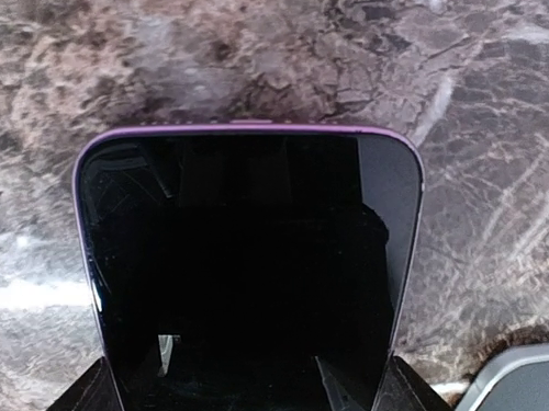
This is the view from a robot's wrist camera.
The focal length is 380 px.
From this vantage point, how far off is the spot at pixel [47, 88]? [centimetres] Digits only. 6.8
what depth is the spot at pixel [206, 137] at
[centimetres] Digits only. 7.3
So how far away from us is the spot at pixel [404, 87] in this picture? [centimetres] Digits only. 7.6
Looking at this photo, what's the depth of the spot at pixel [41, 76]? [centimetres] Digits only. 6.7
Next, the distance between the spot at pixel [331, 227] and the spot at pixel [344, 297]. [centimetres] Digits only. 1.9
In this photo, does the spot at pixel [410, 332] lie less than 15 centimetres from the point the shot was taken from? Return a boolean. True
